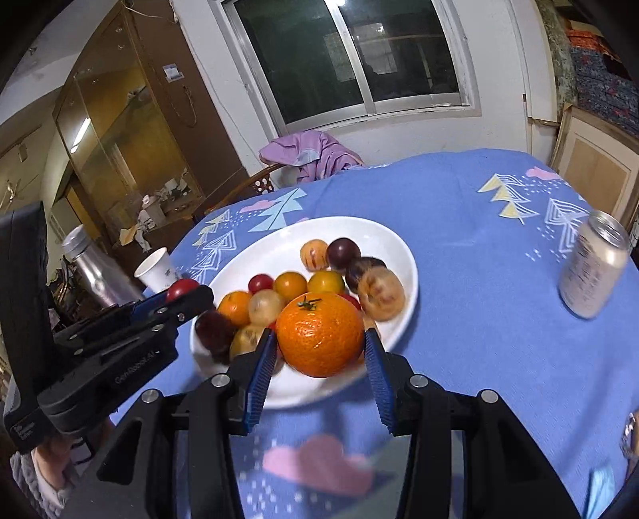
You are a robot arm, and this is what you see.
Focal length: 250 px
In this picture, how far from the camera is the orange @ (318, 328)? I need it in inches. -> Roughly 4.2 in
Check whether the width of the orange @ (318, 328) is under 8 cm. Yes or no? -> Yes
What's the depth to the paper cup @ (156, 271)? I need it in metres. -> Roughly 0.329 m
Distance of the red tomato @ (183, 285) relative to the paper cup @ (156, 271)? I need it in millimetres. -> Roughly 223 mm
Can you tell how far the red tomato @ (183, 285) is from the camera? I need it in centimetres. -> Roughly 16.9 cm
